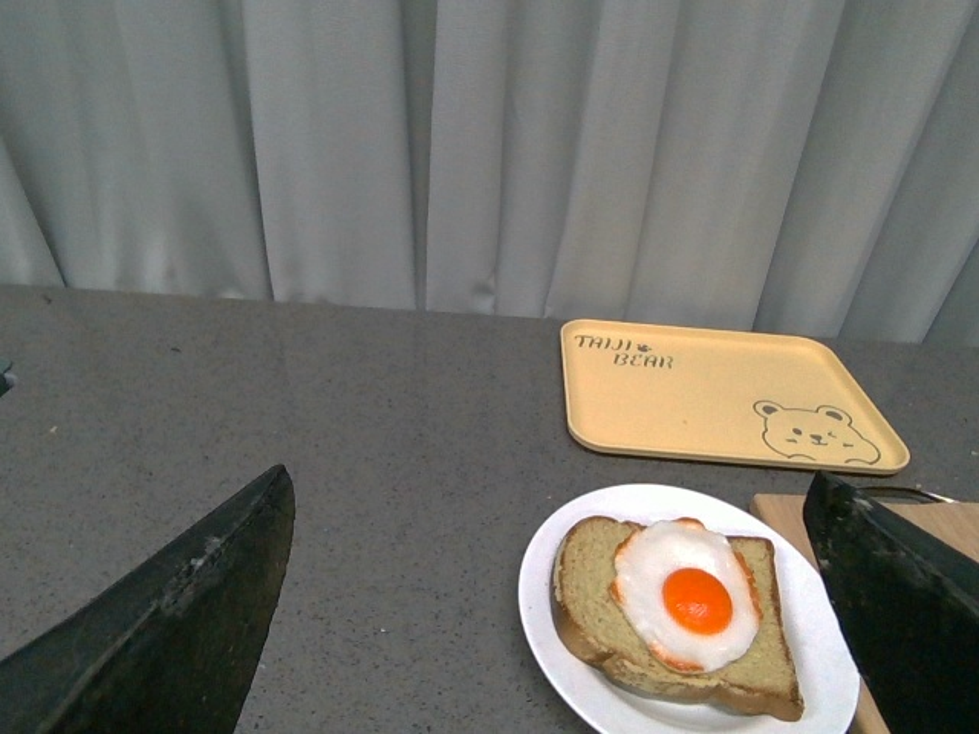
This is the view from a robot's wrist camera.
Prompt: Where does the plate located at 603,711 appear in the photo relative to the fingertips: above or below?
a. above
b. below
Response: b.

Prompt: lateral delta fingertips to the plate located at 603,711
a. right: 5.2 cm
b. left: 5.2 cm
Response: a.

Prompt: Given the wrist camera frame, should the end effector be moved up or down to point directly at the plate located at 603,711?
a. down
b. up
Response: a.

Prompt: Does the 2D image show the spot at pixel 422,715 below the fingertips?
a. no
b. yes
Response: b.

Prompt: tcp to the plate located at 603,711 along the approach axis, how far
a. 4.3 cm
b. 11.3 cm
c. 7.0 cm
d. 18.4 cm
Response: b.

